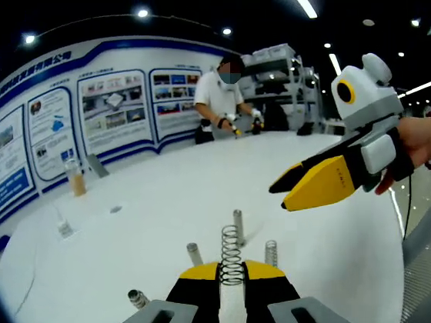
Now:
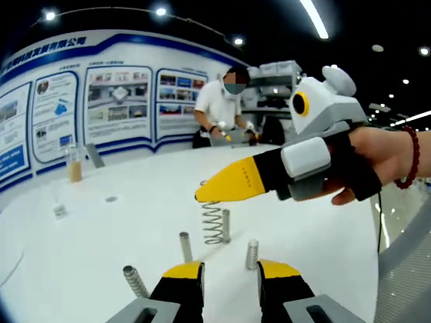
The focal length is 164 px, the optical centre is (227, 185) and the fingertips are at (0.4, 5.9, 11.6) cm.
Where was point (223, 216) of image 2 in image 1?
[235, 218]
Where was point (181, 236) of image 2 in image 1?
[188, 249]
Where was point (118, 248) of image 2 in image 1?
[126, 260]
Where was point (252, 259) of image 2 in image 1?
[271, 260]
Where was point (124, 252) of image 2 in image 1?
[132, 266]
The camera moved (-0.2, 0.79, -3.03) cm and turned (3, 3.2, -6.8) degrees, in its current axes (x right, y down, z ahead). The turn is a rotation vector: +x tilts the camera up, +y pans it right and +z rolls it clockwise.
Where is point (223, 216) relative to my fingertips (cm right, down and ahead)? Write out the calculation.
Match in image 1: (235, 218)
Lens distortion: small
With the camera's turn undone = (235, 218) rotated by (-3, -3.2, 6.8) degrees = (221, 227)
Parallax in y = 227 - 216 = 11 px
Pixels from centre = 227 - 185 = 42 px
Depth = (focal length · move down - pixels from centre · move ahead) / parallax = (164 · 0.79 - 42 · (-3.03)) / 11 = (129.56 - (-127.26)) / 11 = 256.82 / 11 = 23.3 cm
Right of the camera = (x - centre x) · depth / focal length = (223 - 227) · 23.3 / 164 = -0.6 cm
Down from the camera = (y - centre y) · depth / focal length = (216 - 185) · 23.3 / 164 = 4.4 cm
Offset = (right, down, depth) - fingertips = (-0.6, 4.4, 23.3) - (0.4, 5.9, 11.6) = (-1.0, -1.5, 11.7) cm
Between the fingers? no
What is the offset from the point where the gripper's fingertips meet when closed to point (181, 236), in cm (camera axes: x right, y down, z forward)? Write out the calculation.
Match in image 1: (188, 249)
Lens distortion: too large to triangulate
Depth ≈ 18.3 cm
Right of the camera ≈ -5.5 cm
Down from the camera ≈ 6.1 cm
Offset = (right, down, depth) - fingertips = (-5.5, 6.1, 18.3) - (0.4, 5.9, 11.6) = (-5.9, 0.2, 6.7) cm
Between the fingers? no
